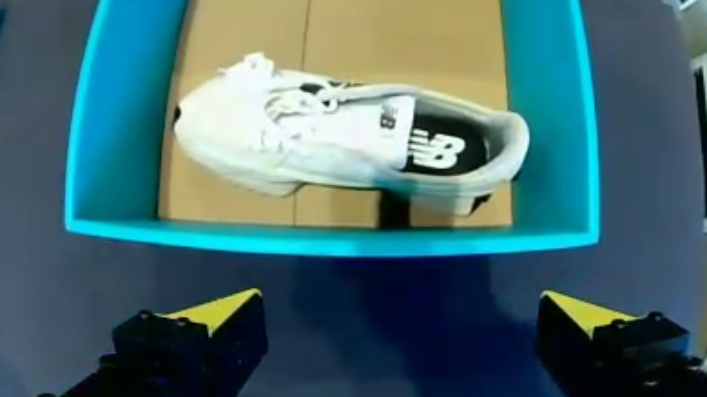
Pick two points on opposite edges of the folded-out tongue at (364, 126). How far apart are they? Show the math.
Actual size ≈ 6.2 cm
Endpoints: (321, 121), (408, 133)
Size in pixels = sqrt((408 - 321)^2 + (133 - 121)^2) = 88 px
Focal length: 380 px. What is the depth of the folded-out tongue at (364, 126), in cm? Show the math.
Distance from the camera = focal length * actual size / size in pixels = 380 * 6.2 / 88 = 26.8 cm
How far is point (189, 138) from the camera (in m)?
0.280
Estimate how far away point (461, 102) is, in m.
0.288
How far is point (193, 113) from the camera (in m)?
0.279
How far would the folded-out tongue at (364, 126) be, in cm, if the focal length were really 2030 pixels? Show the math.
Distance from the camera = focal length * actual size / size in pixels = 2030 * 6.2 / 88 = 143.0 cm
